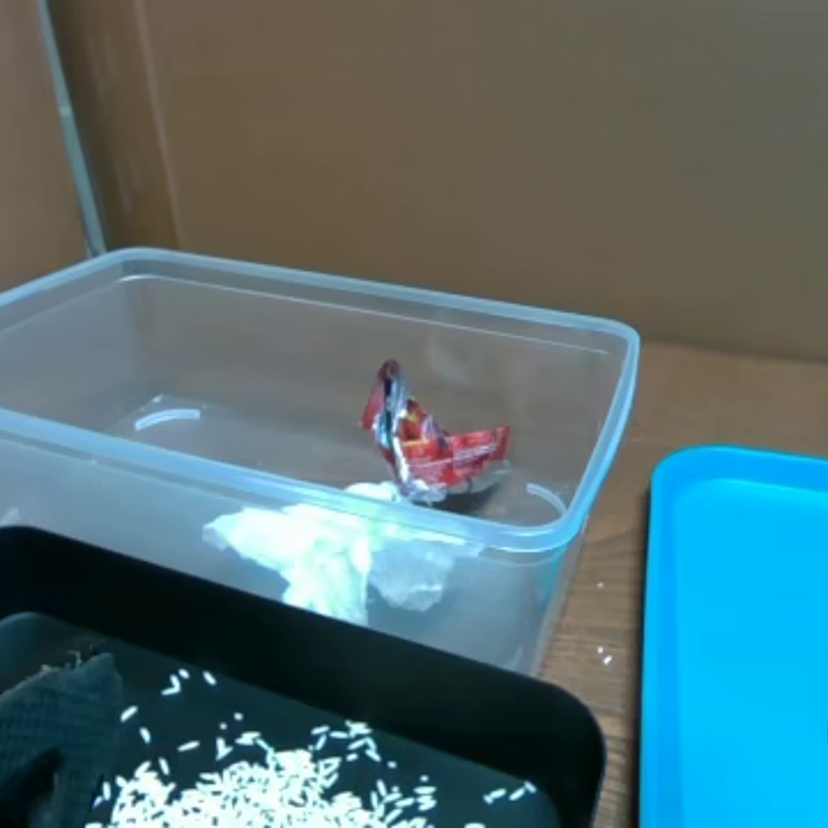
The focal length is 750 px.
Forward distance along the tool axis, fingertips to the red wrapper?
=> Roughly 22.9 cm.
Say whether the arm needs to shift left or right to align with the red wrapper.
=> Left.
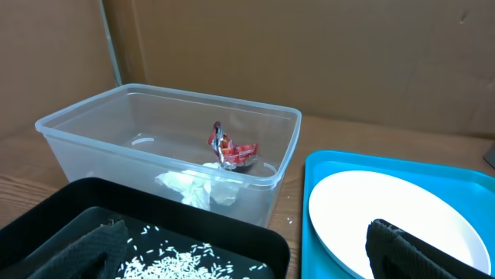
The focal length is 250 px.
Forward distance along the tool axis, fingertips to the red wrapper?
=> Roughly 22.9 cm.
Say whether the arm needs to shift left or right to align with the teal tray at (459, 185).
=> Right.
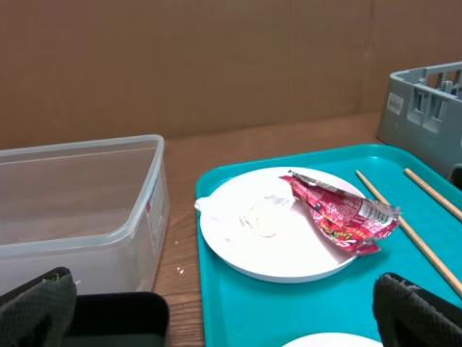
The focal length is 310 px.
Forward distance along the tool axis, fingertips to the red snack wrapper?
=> Roughly 18.7 cm.
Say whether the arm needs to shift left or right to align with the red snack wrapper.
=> Right.
